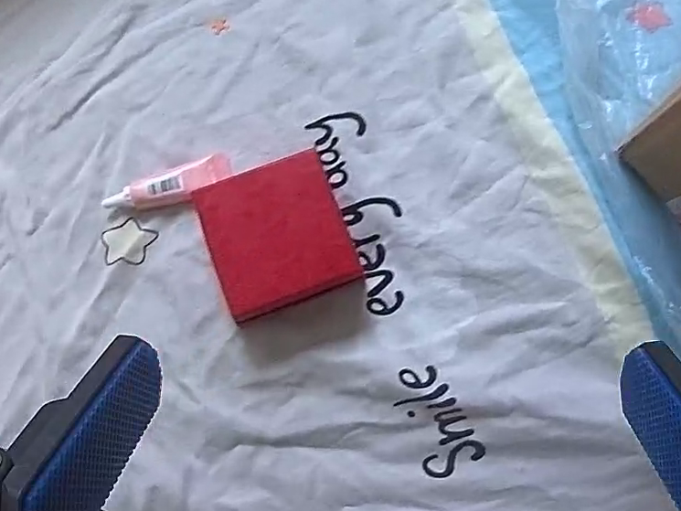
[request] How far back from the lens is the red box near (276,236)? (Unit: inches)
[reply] 10.5 inches
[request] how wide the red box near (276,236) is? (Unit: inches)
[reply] 2.6 inches
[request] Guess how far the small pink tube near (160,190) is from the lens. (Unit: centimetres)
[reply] 29.2 centimetres
